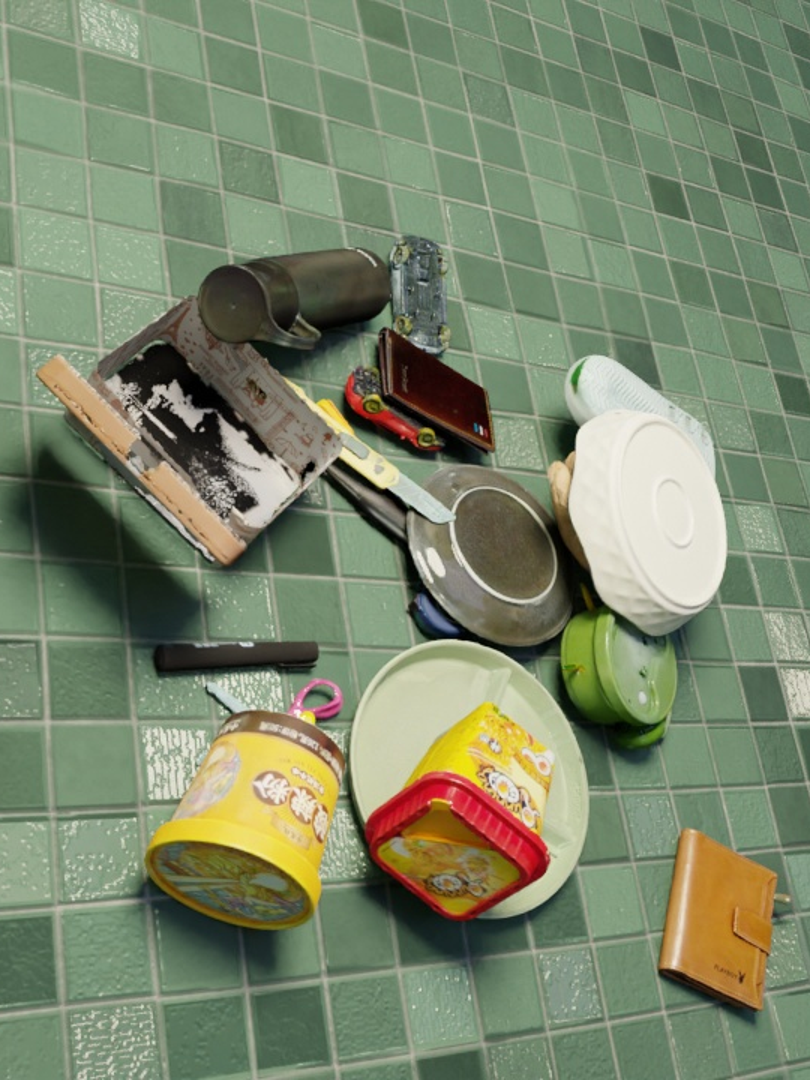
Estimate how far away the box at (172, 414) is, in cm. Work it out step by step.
Opposite edges: (53, 355), (246, 549)
True span across the line of sight ~ 20.3 cm
Span in pixels = sqrt((246 - 53)**2 + (549 - 355)**2) = 274 px
Focal length ~ 1380 px
Distance from the camera = focal length * true span / span in pixels = 1380 * 20.3 / 274 = 102.2 cm
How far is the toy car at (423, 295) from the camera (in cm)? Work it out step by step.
Opposite edges: (413, 235), (423, 350)
True span across the line of sight ~ 11.0 cm
Span in pixels = sqrt((423 - 413)**2 + (350 - 235)**2) = 115 px
Distance from the camera = focal length * true span / span in pixels = 1380 * 11.0 / 115 = 132.0 cm
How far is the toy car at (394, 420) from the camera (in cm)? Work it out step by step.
Opposite edges: (354, 368), (434, 452)
True span across the line of sight ~ 10.3 cm
Span in pixels = sqrt((434 - 354)**2 + (452 - 368)**2) = 116 px
Distance from the camera = focal length * true span / span in pixels = 1380 * 10.3 / 116 = 122.5 cm
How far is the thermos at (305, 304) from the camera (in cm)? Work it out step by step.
Opposite edges: (197, 313), (391, 288)
True span across the line of sight ~ 16.1 cm
Span in pixels = sqrt((391 - 197)**2 + (313 - 288)**2) = 196 px
Distance from the camera = focal length * true span / span in pixels = 1380 * 16.1 / 196 = 113.4 cm
